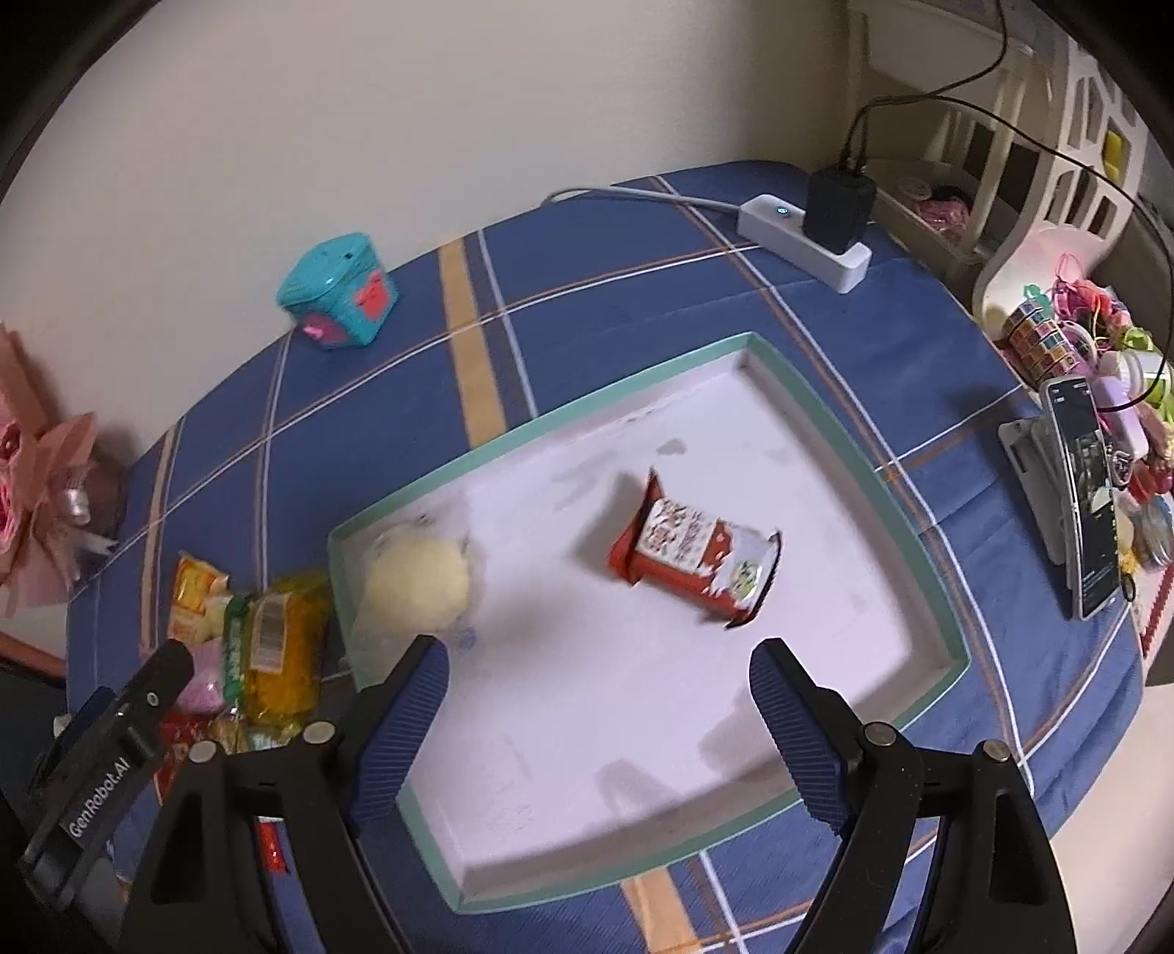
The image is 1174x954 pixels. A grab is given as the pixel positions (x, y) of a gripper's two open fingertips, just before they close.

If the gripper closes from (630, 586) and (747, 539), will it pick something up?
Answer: No

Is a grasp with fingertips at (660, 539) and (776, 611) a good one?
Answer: No

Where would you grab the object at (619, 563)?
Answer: [[670, 618], [717, 511]]

